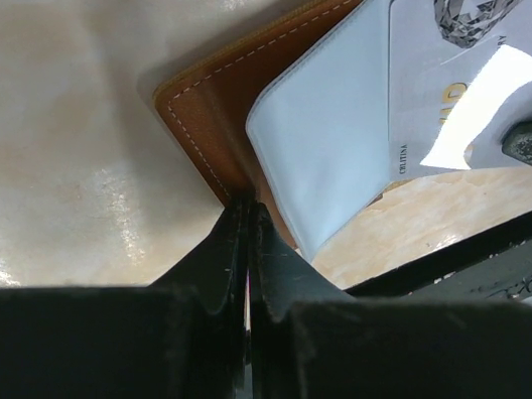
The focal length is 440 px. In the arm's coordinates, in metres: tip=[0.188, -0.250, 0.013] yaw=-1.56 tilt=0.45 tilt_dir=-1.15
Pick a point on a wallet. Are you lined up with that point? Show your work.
Wallet: pixel (299, 161)
Spot straight below the gripper: (239, 202)
Gap right in the image ≈ 0.016 m
Gap up in the image ≈ 0.022 m
Image right, in the arm's axes = (cos(yaw), sin(yaw)) = (cos(-1.56), sin(-1.56)) = (0.011, -1.000)
Image up, in the arm's axes = (-sin(yaw), cos(yaw)) = (1.000, 0.011)
Move = gap right × image right + gap up × image up = 0.016 × (0.011, -1.000) + 0.022 × (1.000, 0.011) = (0.022, -0.016) m
New position = tip + move = (0.188, -0.250) + (0.022, -0.016) = (0.210, -0.266) m
Distance to move = √(0.022² + (-0.016)²) = 0.027 m
Lined up (within 0.02 m)? 0.027 ≥ 0.02, so no
